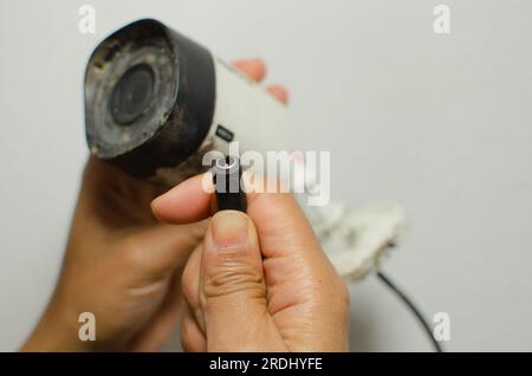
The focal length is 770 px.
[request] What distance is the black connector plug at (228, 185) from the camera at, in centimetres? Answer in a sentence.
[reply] The black connector plug at (228, 185) sits about 28.5 centimetres away.
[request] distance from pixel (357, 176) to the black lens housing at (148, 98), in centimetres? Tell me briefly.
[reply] approx 15.7 centimetres
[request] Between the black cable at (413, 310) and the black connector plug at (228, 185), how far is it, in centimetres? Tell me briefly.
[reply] Looks like 17.2 centimetres.
